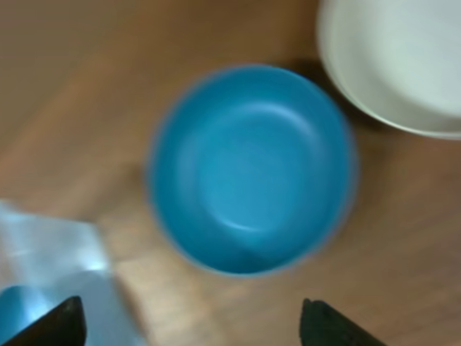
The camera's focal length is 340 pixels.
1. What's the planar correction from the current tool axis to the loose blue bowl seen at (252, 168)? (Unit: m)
To center the loose blue bowl seen at (252, 168) on the tool axis, the gripper moves 0.053 m to the right and 0.062 m down.
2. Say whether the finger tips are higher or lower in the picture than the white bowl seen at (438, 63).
The finger tips are lower in the picture.
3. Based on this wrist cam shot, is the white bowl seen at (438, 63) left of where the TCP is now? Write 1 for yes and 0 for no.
0
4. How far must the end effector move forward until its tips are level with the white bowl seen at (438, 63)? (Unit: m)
The white bowl seen at (438, 63) is 0.254 m ahead.
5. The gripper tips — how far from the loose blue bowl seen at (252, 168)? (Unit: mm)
approx 285 mm
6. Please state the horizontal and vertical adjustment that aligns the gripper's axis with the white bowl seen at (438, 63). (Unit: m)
In gripper coordinates, pointing the fingers straight at the white bowl seen at (438, 63) calls for a shift of 0.212 m to the right and 0.047 m up.
